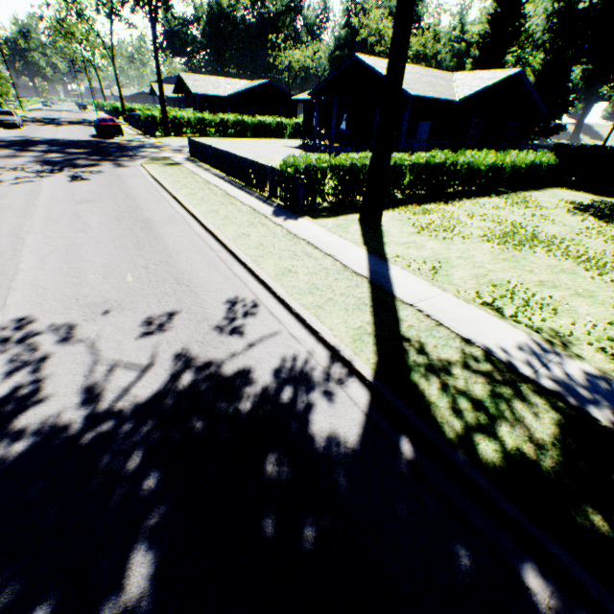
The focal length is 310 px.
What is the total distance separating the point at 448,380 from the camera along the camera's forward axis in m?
4.37

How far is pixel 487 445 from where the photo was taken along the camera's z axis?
11.5 feet

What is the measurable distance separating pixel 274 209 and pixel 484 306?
788 centimetres

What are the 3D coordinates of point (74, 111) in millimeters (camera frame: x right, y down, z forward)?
(-57499, -48252, 75875)

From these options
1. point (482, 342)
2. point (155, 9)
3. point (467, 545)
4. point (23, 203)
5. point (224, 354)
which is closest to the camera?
point (467, 545)

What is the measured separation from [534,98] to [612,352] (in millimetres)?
28828

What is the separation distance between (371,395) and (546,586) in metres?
2.27

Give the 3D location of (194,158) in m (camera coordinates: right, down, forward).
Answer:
(-7.70, -10.12, 20.97)

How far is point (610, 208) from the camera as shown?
606 inches

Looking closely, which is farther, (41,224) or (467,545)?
(41,224)

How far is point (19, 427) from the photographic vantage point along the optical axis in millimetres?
3463

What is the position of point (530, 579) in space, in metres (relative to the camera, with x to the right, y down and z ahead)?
(1.88, 2.30, 2.59)

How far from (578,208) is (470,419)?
17215 millimetres

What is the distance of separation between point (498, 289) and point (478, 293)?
0.71 metres

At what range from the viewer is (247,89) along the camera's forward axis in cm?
4188

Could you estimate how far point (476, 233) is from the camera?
35.1ft

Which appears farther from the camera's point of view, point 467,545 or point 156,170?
point 156,170

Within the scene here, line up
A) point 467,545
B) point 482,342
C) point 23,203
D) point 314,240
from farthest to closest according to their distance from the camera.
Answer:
1. point 23,203
2. point 314,240
3. point 482,342
4. point 467,545

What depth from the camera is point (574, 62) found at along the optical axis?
4388 centimetres

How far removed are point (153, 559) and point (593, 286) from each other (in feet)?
33.2

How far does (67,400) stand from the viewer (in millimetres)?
3807

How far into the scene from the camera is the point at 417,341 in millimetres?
5105

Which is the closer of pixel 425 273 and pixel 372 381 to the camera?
pixel 372 381
